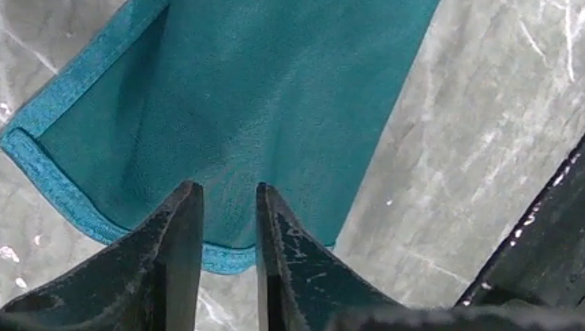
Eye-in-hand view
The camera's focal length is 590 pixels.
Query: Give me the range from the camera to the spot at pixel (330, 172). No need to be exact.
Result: 0.19 metres
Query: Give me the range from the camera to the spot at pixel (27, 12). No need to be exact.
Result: 0.15 metres
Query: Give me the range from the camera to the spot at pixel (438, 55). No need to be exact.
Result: 0.22 metres
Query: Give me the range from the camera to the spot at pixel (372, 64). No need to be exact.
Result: 0.18 metres
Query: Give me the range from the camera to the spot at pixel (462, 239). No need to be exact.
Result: 0.28 metres
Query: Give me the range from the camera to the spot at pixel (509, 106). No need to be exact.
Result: 0.25 metres
